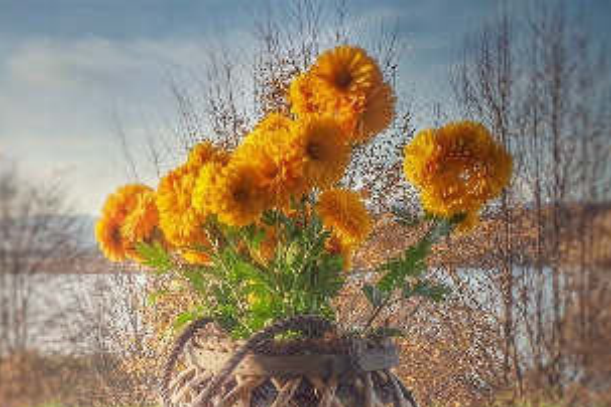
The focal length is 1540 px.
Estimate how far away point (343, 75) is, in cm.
106.7
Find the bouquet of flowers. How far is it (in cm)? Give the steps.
Pixel: (301, 208)
Endpoints: (111, 260), (503, 148)
Size in the image = sqrt((503 - 111)^2 + (260 - 148)^2) = 408 px
Real size ≈ 28.3 cm
Depth = focal length * real size / size in the image = 1540 * 28.3 / 408 = 106.8 cm
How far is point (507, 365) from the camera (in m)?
1.284
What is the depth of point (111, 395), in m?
1.155
